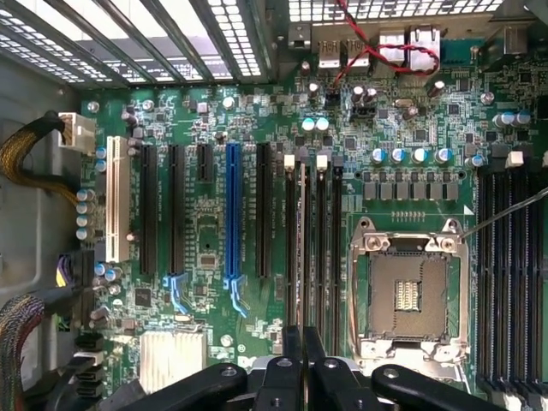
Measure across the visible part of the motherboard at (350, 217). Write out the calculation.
Physical size ≈ 30.7 cm
Edges: (79, 218), (541, 217)
Size in the image = sqrt((541 - 79)^2 + (218 - 217)^2) = 462 px
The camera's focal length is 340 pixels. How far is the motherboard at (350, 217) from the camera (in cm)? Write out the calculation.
Distance from the camera = focal length * physical size / size in the image = 340 * 30.7 / 462 = 22.6 cm
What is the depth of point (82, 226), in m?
0.24
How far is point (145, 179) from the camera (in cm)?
23.2
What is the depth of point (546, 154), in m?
0.20
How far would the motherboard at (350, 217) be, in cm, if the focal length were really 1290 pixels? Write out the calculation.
Distance from the camera = focal length * physical size / size in the image = 1290 * 30.7 / 462 = 85.7 cm
